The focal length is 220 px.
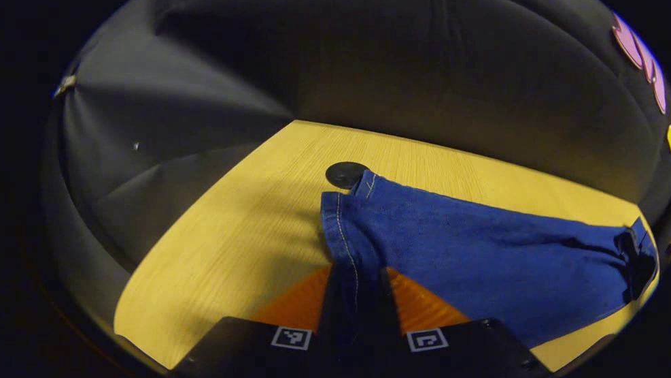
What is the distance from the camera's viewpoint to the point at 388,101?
255 mm

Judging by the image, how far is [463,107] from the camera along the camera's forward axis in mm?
223

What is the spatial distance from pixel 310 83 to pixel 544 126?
1.116 ft

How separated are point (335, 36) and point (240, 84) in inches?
6.60

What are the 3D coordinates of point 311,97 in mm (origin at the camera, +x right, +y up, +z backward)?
(-37, 146, -281)

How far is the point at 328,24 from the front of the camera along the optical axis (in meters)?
0.175

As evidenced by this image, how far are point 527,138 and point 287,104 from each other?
372mm

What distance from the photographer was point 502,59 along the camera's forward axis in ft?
0.465

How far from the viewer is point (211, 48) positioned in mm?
213

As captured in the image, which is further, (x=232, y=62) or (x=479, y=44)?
(x=232, y=62)

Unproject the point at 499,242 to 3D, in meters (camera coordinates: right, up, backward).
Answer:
(0.162, -0.065, -0.168)

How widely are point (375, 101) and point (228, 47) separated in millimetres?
232

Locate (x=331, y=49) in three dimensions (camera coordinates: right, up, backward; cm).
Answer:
(-1.1, 18.3, -20.5)

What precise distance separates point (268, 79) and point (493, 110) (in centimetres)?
31.1

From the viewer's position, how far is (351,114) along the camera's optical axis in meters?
0.297

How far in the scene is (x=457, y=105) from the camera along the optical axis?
0.223m

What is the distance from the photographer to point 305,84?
26.2cm

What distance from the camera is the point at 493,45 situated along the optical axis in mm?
133

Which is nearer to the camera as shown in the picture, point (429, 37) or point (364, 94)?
point (429, 37)

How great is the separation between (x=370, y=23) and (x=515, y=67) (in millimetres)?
172

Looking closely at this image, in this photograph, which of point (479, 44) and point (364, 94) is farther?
point (364, 94)
